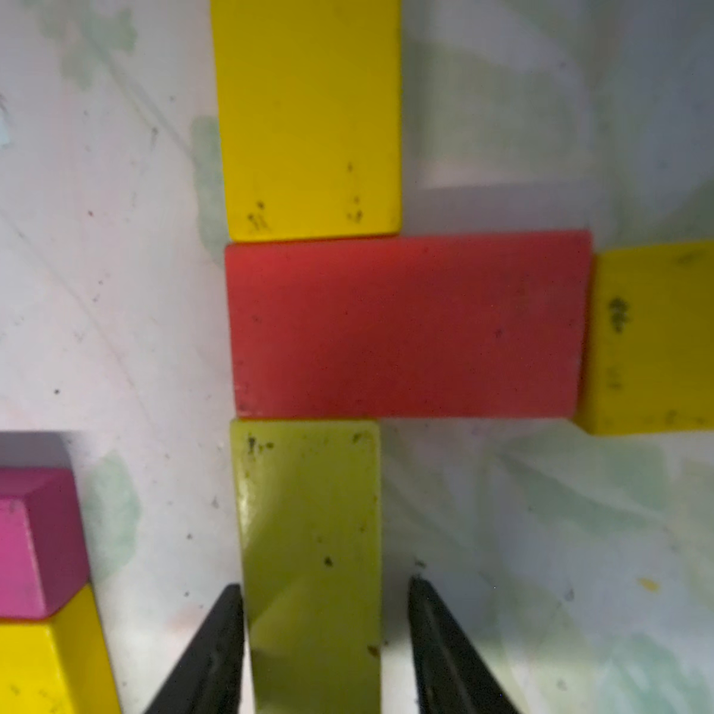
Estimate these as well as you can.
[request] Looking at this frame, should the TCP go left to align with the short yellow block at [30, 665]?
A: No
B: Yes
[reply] B
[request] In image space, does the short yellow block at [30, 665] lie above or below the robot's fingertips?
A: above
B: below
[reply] B
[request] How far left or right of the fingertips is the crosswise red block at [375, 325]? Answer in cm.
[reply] right by 1.0cm
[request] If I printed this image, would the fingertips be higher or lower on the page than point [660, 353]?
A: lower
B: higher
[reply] A
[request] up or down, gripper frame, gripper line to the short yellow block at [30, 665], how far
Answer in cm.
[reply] down by 1.4cm
